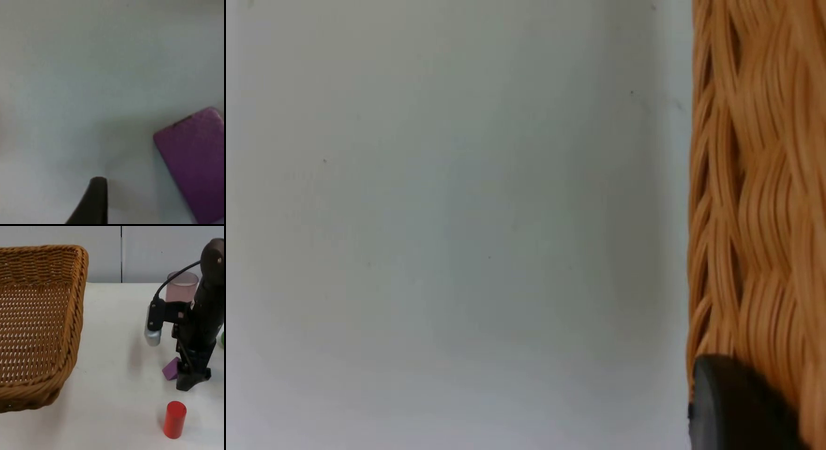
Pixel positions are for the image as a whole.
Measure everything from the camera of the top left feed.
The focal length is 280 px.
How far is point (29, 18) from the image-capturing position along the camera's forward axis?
0.115 metres

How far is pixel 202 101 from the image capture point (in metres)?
0.125

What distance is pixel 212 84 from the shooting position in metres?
0.124

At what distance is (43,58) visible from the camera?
0.386 ft

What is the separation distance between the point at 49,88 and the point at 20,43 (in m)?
0.021

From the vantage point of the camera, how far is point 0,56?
0.116 m

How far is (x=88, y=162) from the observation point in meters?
0.126

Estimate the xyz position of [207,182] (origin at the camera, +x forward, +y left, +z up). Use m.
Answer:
(0.107, -0.036, -0.026)

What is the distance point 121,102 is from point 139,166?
0.030 metres

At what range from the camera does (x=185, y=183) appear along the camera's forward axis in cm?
10.9

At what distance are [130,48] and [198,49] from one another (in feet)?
0.094

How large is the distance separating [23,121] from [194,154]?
7.2 centimetres

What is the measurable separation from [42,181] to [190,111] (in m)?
0.072

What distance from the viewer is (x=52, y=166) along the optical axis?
4.93 inches

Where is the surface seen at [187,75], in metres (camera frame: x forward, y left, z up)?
(0.123, -0.032, 0.016)

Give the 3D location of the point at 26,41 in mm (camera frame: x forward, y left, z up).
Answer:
(116, 35, 28)

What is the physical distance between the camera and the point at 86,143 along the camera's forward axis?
0.409 ft
